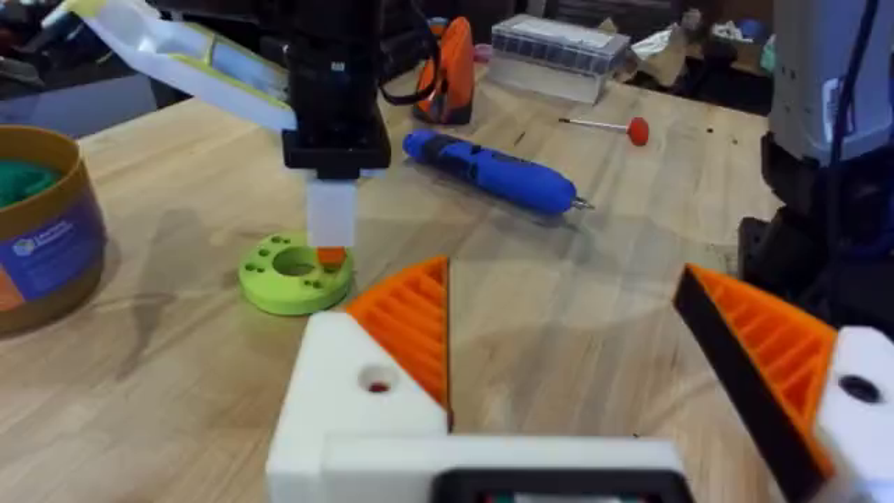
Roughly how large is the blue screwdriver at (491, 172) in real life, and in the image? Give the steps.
True span ≈ 22.1 cm
Edge pixels: (404, 143), (591, 205)
Span in the image = √((591 - 404)² + (205 - 143)²) = 197 px
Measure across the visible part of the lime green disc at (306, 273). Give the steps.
True span ≈ 8.5 cm
Edge pixels: (239, 273), (351, 273)
Span in the image = 351 - 239 = 112 px
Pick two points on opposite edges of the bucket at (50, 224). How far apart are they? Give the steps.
True span ≈ 13.9 cm
Edge pixels: (53, 133), (53, 319)
Span in the image = 319 - 133 = 186 px
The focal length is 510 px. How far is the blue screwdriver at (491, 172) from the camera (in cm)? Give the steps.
Distance = focal length · true span / span in the image = 510 · 22.1 / 197 = 57.2 cm
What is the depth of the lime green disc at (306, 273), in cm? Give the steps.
Distance = focal length · true span / span in the image = 510 · 8.5 / 112 = 38.7 cm
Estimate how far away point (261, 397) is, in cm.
32.9
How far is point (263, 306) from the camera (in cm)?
38.3
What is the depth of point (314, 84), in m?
0.295
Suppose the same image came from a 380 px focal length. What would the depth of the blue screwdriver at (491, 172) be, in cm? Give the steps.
Distance = focal length · true span / span in the image = 380 · 22.1 / 197 = 42.6 cm
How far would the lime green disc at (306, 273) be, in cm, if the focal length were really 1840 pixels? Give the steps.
Distance = focal length · true span / span in the image = 1840 · 8.5 / 112 = 139.6 cm
